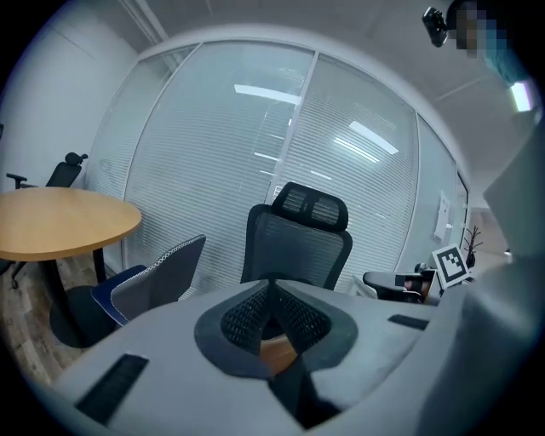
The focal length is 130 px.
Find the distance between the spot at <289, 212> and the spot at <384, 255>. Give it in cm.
80.6 centimeters.

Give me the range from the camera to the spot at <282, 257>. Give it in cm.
56.1 centimeters.

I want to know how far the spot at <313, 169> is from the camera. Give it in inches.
26.9 inches.

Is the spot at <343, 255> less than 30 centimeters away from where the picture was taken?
No.

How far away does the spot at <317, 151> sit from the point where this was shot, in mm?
674 millimeters.

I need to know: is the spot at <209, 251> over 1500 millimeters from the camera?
No.

